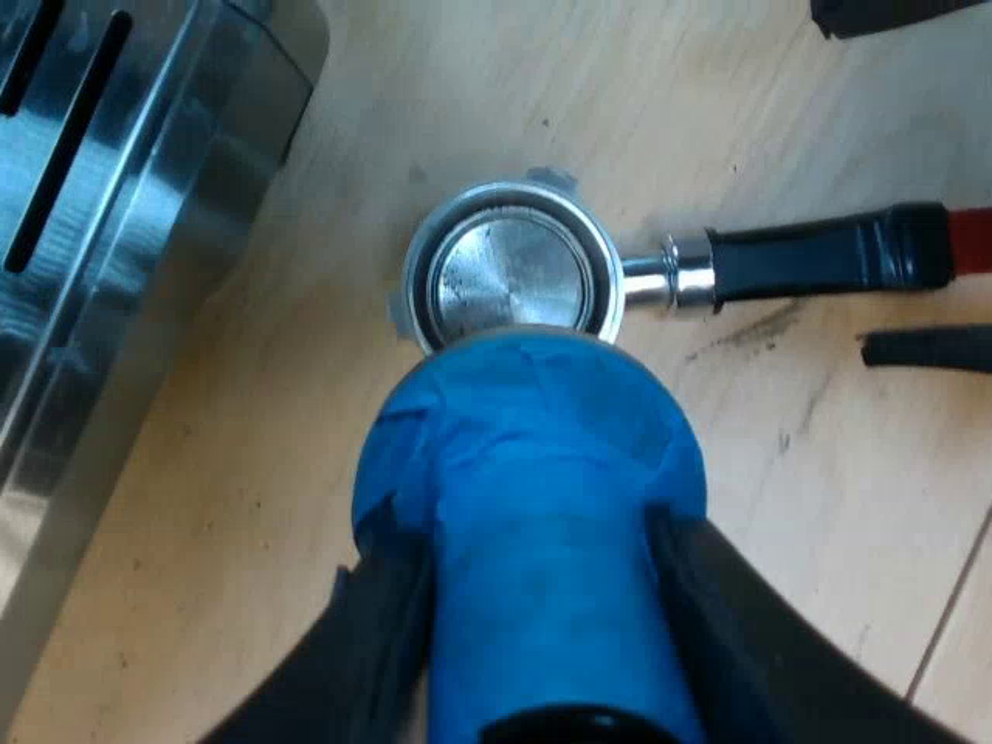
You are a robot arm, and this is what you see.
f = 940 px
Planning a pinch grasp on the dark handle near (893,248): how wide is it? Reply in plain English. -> The span of the dark handle near (893,248) from edge to edge is 21 millimeters.
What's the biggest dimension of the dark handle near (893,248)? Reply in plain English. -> The overall length of the dark handle near (893,248) works out to 66 millimeters.
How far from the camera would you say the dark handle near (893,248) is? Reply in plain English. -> The camera depth at the dark handle near (893,248) is 273 millimeters.
